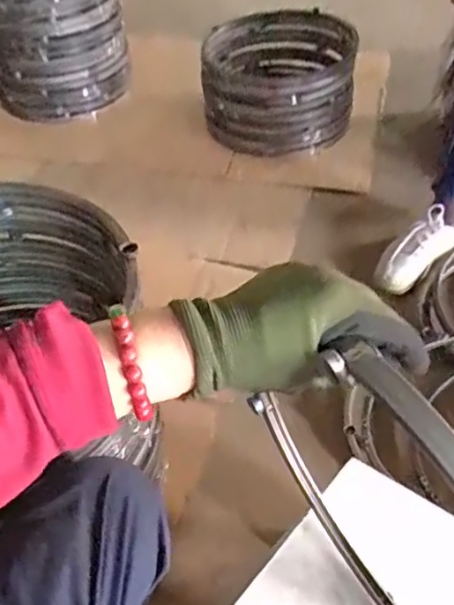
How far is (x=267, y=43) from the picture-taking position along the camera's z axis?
6.258ft

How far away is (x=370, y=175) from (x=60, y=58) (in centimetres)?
90.3

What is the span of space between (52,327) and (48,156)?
5.026 feet

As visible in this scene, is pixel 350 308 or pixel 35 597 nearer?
pixel 350 308

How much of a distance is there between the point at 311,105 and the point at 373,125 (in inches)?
8.83

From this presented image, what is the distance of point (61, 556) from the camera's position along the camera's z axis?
1.585ft

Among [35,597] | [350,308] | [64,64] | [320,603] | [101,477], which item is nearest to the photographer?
[350,308]

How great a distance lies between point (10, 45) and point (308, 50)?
2.740 ft

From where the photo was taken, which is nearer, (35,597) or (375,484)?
(35,597)

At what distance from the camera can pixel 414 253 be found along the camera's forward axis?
4.372ft

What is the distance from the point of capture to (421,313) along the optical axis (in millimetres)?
1297

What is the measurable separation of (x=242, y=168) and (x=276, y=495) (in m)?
0.867

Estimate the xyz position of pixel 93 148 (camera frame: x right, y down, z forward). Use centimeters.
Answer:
(-35.6, -38.8, 173.8)

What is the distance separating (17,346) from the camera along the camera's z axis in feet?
1.008

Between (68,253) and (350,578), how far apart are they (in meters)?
0.561

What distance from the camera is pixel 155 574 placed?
53.7cm

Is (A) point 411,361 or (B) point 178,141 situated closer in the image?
(A) point 411,361

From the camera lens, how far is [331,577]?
60.5 cm

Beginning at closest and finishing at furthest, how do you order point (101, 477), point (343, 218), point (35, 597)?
point (35, 597)
point (101, 477)
point (343, 218)

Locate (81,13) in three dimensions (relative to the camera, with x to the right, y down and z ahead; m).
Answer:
(-0.385, -0.729, 1.801)

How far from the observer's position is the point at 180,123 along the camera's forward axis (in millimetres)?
1711

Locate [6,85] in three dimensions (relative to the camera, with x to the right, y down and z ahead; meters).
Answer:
(-0.614, -0.575, 1.850)

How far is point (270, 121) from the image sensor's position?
5.434 feet
